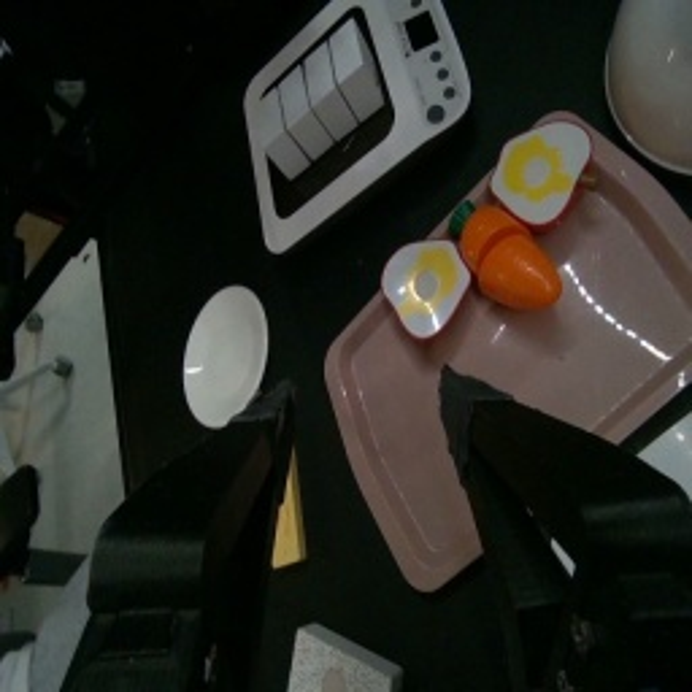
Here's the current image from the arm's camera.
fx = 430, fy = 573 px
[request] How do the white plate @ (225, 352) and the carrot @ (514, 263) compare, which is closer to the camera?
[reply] The closer one is the carrot.
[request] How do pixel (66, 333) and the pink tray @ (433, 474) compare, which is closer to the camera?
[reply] The closer one is the pink tray @ (433, 474).
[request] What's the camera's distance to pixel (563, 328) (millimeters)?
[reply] Close to 251 mm.
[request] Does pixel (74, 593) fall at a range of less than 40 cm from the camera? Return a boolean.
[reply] False
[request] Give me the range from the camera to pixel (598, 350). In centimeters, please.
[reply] Pixel (598, 350) sits about 23.9 cm away.
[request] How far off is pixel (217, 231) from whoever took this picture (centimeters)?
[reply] I'd say 44.1 cm.
